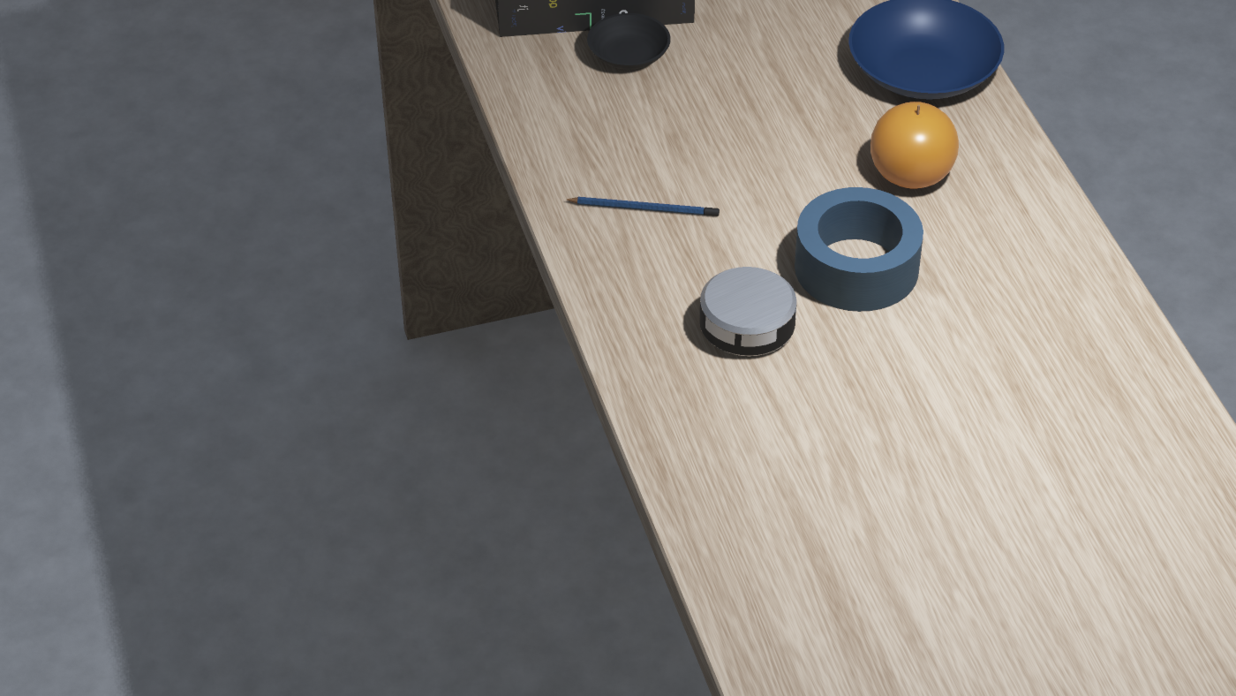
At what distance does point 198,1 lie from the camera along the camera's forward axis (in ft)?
12.385

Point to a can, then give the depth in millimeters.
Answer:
[748, 311], 2120 millimeters

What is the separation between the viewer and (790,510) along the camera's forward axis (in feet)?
6.582

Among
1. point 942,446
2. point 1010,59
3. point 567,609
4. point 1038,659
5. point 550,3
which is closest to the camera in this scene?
point 1038,659

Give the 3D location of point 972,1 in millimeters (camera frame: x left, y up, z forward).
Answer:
(-550, 538, 3769)

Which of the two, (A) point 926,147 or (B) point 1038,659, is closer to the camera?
(B) point 1038,659

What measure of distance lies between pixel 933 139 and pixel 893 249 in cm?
13.6

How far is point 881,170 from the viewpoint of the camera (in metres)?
2.261

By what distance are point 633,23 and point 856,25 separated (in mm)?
224

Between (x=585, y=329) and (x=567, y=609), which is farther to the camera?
(x=567, y=609)

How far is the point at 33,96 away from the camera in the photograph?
3615 millimetres

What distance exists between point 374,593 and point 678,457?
99.2 centimetres

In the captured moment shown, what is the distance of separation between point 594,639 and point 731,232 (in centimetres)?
81.4

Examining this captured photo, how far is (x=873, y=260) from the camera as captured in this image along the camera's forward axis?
2.146 metres

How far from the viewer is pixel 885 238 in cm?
221.8

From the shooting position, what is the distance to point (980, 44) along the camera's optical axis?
2.406 metres

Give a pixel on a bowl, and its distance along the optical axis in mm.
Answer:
[926,47], 2425 mm

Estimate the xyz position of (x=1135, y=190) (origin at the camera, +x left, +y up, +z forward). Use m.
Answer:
(-0.738, 0.225, 3.461)

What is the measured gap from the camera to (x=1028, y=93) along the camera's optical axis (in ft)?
11.852
